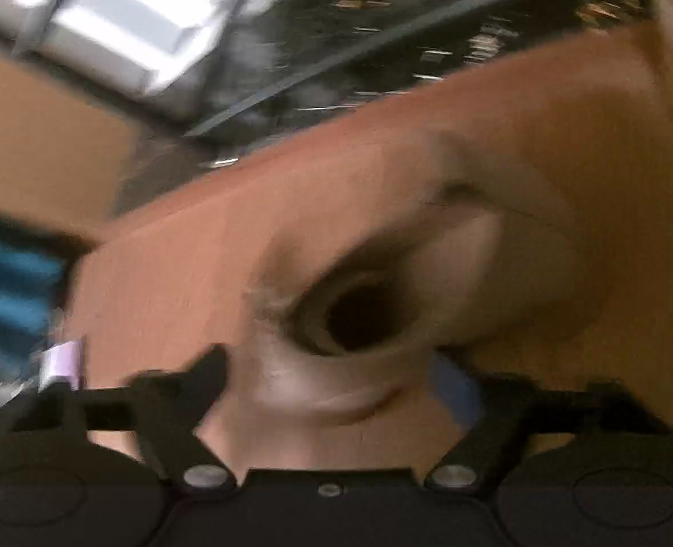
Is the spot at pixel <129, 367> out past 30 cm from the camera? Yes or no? Yes.
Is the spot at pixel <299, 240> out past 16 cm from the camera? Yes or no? Yes.
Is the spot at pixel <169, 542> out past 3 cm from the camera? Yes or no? Yes.
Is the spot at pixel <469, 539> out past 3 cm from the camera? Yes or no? Yes.
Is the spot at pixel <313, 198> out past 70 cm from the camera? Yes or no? No.
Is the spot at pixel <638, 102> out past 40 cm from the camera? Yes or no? No.
